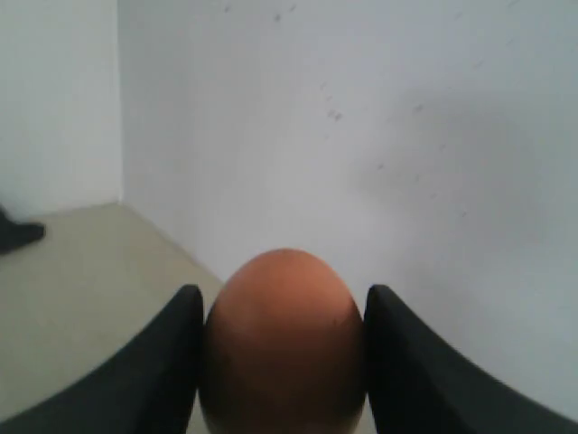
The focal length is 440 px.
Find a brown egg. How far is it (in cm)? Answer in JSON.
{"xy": [284, 353], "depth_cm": 9.0}
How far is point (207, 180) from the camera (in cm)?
66.7
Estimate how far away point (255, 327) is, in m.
0.093
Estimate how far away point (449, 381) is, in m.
0.076
